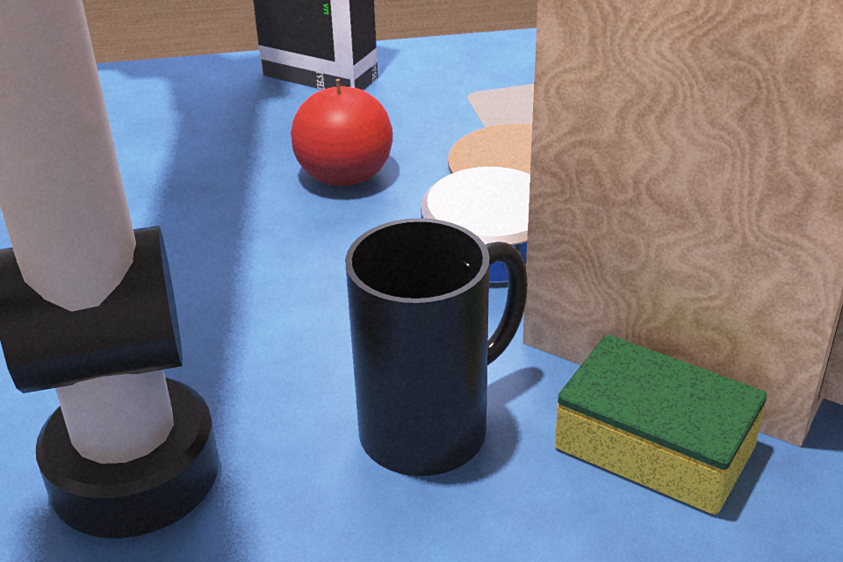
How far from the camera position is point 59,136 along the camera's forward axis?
39.5cm

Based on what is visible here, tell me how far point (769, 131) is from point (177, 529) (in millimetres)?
319

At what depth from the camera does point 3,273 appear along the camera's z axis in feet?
1.457

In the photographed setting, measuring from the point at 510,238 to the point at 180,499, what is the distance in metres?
0.243

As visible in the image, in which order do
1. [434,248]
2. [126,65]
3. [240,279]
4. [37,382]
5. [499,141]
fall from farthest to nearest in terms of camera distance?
[126,65] > [499,141] > [240,279] > [434,248] > [37,382]

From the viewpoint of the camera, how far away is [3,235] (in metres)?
0.709

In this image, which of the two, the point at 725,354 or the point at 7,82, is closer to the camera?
the point at 7,82

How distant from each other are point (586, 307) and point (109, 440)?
0.808 feet

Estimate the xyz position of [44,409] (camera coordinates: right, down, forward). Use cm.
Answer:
(-19.8, 6.8, 57.8)

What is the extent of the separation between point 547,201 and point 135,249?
0.675 feet

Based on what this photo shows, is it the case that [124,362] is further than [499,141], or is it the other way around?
[499,141]

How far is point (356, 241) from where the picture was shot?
50.7 cm

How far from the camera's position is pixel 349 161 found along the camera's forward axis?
712 mm

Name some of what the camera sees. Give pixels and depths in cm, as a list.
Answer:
- sponge (659, 421): 50.8 cm

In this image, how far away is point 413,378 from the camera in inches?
19.52

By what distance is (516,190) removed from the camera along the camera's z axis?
2.205 feet

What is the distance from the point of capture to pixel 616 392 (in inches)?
20.67

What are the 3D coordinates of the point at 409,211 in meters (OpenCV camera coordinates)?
(-0.008, -0.046, 0.721)
